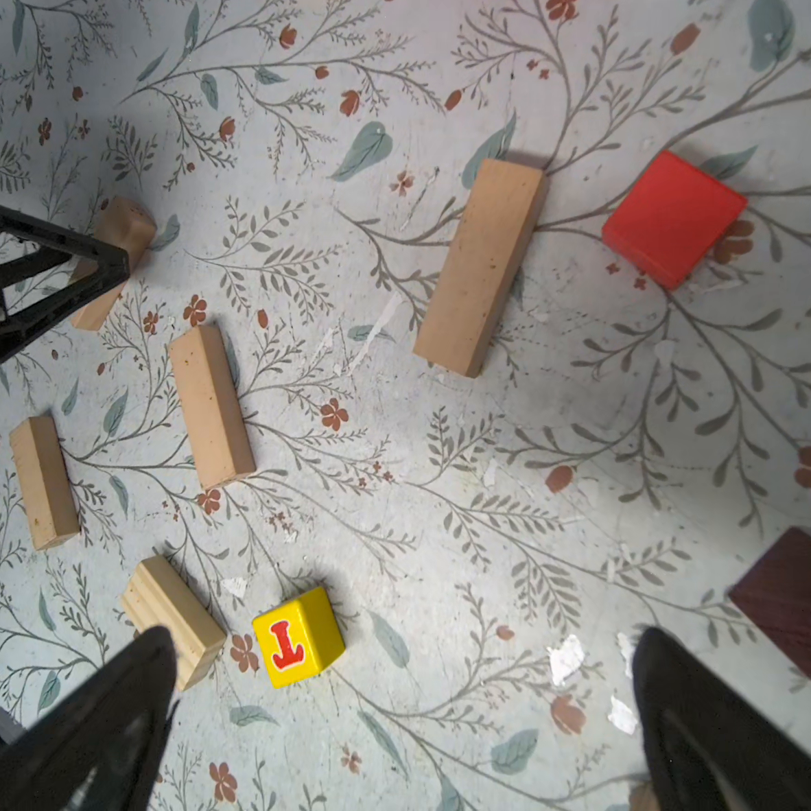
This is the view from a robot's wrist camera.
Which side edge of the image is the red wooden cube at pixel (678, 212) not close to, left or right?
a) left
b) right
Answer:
a
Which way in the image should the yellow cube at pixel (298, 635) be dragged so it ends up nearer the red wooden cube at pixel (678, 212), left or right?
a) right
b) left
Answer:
a
